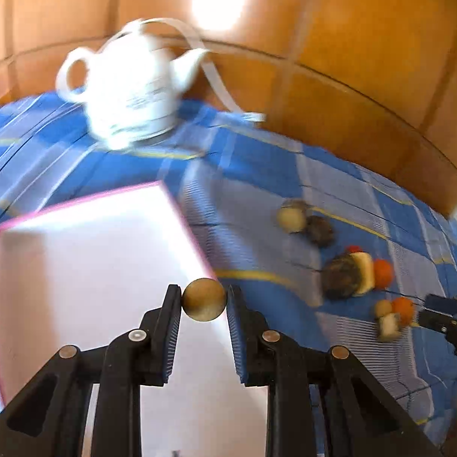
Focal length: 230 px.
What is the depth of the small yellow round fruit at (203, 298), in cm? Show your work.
Actual size ≈ 2.3 cm
Opposite edges: (203, 278), (203, 321)
Size in pixels = 321 - 278 = 43 px
Distance from the camera = focal length × actual size / size in pixels = 230 × 2.3 / 43 = 12.3 cm
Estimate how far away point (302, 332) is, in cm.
15.9
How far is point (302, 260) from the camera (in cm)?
24.2
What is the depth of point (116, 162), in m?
0.294
